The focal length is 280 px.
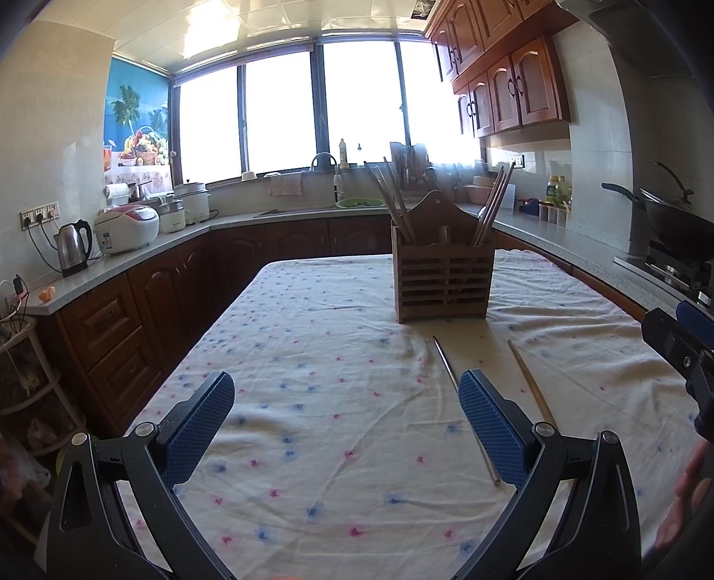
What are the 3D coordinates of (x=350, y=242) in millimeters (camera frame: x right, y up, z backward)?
(39, 271, -1467)

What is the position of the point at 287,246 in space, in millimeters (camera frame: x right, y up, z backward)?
(-309, 254, -1486)

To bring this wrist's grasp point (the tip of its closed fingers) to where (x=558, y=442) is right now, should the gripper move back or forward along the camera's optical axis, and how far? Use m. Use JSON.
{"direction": "back", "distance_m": 0.080}

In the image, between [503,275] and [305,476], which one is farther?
[503,275]

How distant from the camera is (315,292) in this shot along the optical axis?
0.52 metres

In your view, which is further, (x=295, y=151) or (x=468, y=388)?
(x=295, y=151)

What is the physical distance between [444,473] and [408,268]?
10.23 inches

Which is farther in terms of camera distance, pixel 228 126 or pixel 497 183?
pixel 228 126

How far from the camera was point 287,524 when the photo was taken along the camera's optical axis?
135mm

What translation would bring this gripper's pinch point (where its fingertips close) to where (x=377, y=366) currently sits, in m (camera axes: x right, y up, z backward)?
(0.038, -0.049, -0.172)

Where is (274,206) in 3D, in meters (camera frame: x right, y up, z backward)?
(-0.507, 0.633, -1.916)

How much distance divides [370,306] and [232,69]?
8.132 ft

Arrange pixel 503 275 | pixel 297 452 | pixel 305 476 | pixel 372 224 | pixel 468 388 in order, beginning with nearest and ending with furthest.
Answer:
pixel 468 388 < pixel 305 476 < pixel 297 452 < pixel 503 275 < pixel 372 224

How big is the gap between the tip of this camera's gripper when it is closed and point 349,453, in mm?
116

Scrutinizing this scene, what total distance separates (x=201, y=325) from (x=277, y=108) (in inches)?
68.72

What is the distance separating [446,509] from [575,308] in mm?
433

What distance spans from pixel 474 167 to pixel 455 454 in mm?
2098

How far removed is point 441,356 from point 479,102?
69.62 inches

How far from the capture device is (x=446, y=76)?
55.15 inches

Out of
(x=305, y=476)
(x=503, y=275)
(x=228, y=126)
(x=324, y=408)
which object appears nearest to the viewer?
(x=305, y=476)

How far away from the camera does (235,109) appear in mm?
1791

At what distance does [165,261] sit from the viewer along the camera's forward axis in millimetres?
1067

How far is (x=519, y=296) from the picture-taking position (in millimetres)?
436

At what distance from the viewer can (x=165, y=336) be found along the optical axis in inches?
41.02

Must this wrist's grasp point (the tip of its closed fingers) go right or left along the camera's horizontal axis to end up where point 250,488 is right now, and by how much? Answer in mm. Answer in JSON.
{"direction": "left", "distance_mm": 71}

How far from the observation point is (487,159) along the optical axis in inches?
71.82

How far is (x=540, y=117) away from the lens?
0.76 metres
